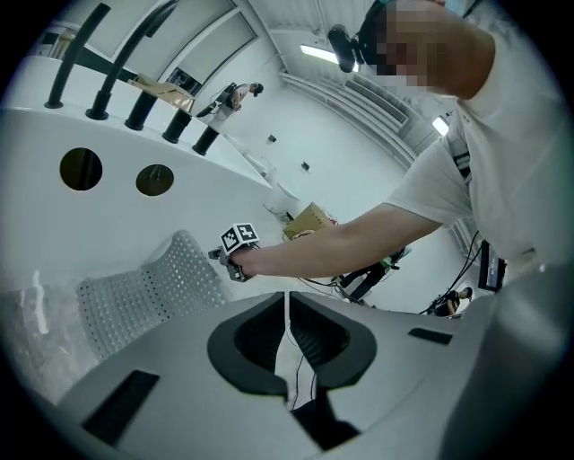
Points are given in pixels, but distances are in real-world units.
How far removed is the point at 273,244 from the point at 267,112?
3320mm

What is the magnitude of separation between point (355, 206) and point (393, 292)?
1930mm

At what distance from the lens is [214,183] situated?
1.464ft

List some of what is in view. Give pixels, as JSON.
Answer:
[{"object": "mat", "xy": [148, 288]}]

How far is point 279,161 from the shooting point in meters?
2.800

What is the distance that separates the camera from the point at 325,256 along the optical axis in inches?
10.94

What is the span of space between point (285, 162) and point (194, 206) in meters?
2.689

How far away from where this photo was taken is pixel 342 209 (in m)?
2.474

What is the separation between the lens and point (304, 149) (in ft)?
8.525

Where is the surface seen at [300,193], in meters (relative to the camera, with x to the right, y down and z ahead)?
(0.297, -0.711, 2.713)

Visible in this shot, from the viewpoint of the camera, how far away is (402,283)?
2.106 meters

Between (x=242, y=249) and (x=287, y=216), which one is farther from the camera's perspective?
(x=287, y=216)

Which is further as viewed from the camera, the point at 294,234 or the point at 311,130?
the point at 311,130

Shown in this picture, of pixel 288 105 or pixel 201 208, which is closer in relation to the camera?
pixel 201 208

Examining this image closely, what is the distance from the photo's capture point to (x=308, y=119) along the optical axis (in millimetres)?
2492

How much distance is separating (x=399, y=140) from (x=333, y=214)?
180.7 centimetres

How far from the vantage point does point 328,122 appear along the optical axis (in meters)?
2.368

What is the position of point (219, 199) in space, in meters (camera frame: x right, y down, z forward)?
(-0.280, -0.123, 0.527)
